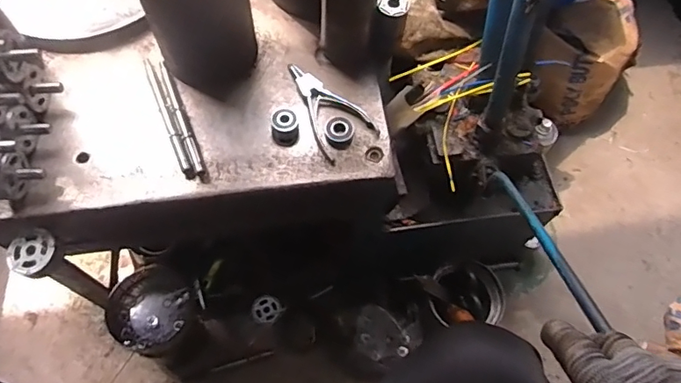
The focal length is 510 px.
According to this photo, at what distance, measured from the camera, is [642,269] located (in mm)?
1011

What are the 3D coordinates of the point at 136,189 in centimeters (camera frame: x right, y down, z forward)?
(-22.0, -0.3, 56.1)

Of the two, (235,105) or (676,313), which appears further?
(676,313)

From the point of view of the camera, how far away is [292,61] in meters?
0.64

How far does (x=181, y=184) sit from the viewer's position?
56.6 cm

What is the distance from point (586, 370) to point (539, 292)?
73.4 cm

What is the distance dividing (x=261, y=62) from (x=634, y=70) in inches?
41.27

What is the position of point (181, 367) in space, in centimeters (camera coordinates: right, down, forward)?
(-27.5, 30.4, 89.7)

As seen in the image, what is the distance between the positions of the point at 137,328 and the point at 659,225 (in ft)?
3.33

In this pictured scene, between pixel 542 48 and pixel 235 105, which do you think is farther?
pixel 542 48

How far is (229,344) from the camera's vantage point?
0.92 m

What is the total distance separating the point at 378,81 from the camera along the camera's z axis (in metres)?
0.64

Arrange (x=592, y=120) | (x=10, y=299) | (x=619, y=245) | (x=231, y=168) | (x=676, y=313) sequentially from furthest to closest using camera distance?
(x=592, y=120)
(x=619, y=245)
(x=10, y=299)
(x=676, y=313)
(x=231, y=168)

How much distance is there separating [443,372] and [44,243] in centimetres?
43.2

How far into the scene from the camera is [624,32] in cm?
102.0

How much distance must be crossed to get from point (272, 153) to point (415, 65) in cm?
30.4

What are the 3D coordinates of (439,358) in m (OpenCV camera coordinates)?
(0.089, 0.150, 0.458)

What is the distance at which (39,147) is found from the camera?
581mm

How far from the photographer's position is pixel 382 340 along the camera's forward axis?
85.4 cm

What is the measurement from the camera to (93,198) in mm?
558

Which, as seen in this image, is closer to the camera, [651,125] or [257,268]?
[257,268]

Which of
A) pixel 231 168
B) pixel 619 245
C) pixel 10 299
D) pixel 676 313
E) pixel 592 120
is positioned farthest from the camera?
pixel 592 120

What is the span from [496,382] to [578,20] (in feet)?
2.79
